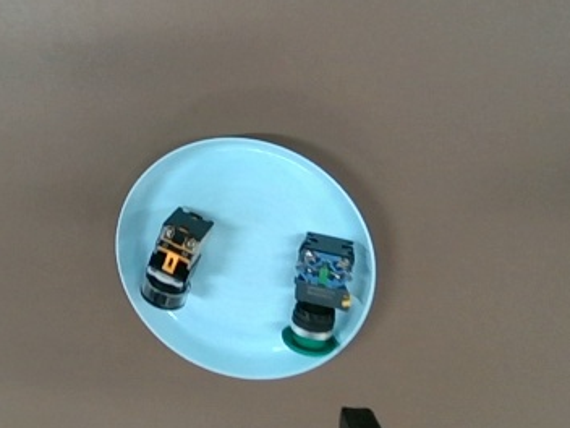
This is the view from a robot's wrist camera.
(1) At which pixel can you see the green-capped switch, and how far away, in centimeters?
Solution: <321, 291>, 42.3 cm
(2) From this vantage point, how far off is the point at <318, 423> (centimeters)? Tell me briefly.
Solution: Depth: 49.9 cm.
